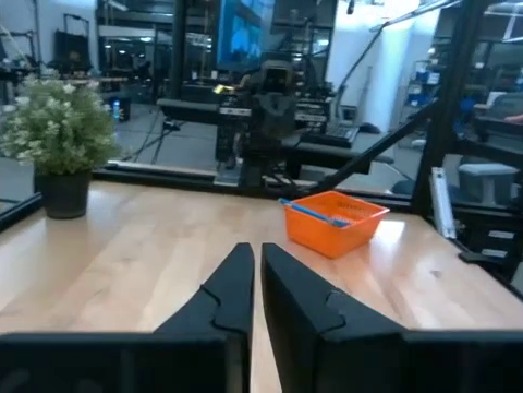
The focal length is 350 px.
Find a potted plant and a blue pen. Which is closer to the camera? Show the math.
Potted plant: at (53, 132), depth ≈ 47.8 cm
Blue pen: at (291, 203), depth ≈ 56.4 cm
Depths: 47.8 < 56.4
Answer: potted plant
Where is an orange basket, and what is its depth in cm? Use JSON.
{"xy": [341, 234], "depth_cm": 51.1}
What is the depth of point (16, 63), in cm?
373.7
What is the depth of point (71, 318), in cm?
35.4
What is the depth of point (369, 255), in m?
0.546
